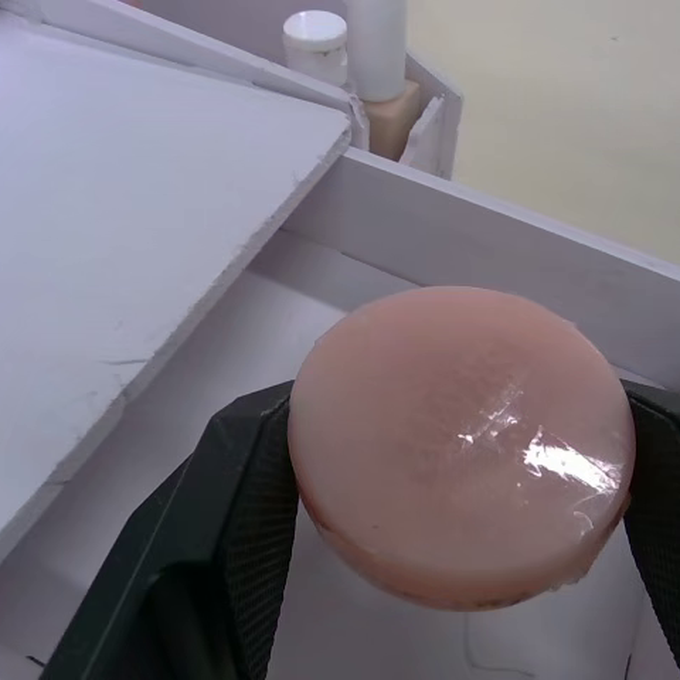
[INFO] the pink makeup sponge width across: 0.05 meters
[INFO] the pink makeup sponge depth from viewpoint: 0.08 meters
